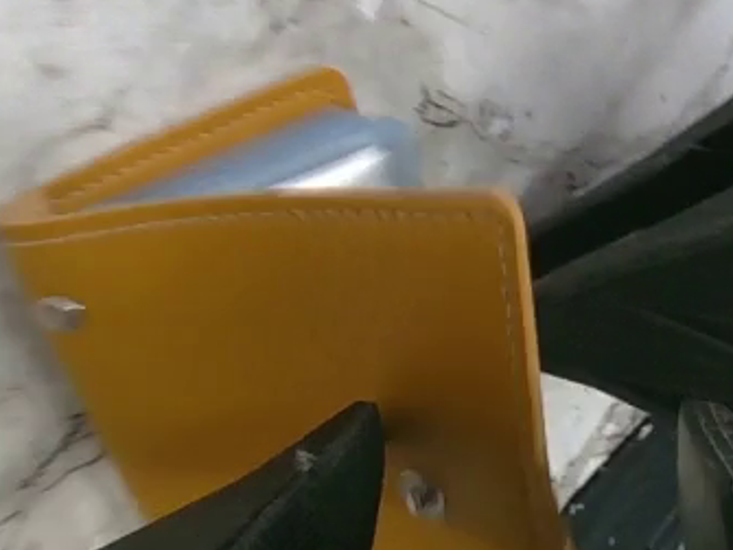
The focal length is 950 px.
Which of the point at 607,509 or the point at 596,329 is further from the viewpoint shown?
the point at 607,509

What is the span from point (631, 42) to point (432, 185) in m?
0.078

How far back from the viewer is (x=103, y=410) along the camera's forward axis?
17.6 centimetres

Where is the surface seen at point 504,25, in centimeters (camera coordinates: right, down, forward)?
(3.3, -5.9, 22.5)

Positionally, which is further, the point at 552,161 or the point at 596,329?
the point at 552,161

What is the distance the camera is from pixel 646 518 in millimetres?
298

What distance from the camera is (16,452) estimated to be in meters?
0.179

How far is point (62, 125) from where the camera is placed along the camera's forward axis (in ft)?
0.569

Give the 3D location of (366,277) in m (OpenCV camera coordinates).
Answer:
(0.001, 0.000, 0.138)

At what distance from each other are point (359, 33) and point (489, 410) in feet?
0.318

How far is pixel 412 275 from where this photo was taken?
0.441ft

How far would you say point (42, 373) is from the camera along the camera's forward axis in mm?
179

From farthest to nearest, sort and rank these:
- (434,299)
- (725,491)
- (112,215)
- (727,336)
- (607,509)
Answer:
(607,509)
(727,336)
(112,215)
(434,299)
(725,491)

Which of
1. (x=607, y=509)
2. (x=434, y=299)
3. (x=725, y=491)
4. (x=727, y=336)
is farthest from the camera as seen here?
(x=607, y=509)

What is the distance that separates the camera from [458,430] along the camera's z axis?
0.466ft

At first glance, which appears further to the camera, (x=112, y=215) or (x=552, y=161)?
(x=552, y=161)

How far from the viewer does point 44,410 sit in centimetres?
18.0

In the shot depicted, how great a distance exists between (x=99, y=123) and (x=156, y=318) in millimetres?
38

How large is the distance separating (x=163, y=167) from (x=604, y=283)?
86 millimetres

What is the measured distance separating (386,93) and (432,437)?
90 millimetres

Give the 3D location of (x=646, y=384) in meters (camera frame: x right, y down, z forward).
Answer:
(0.060, 0.024, 0.197)

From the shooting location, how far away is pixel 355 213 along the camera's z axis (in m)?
0.135

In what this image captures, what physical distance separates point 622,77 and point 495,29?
4.9cm
